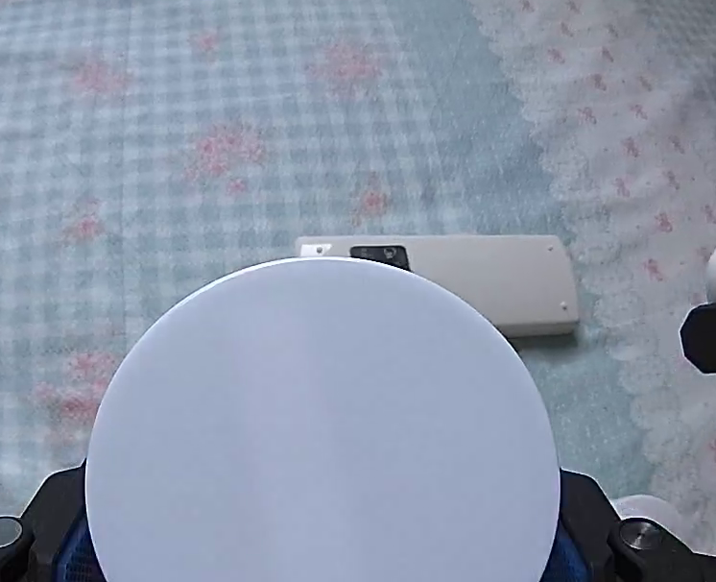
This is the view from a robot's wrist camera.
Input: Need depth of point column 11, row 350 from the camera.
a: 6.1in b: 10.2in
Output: b
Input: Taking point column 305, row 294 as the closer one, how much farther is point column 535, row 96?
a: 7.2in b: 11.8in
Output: b
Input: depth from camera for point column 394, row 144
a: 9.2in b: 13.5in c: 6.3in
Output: b
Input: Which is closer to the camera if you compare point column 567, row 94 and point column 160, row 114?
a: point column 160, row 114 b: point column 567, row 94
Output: a
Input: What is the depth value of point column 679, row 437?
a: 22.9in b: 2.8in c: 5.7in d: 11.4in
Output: d
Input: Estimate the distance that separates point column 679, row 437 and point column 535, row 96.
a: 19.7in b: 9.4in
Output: b
